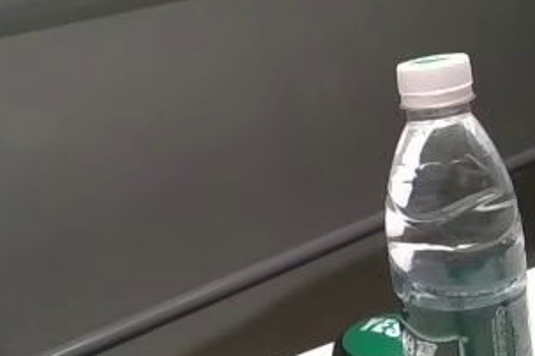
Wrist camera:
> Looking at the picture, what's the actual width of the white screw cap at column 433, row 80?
3.2 cm
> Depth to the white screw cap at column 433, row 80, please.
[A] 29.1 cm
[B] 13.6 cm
[A]
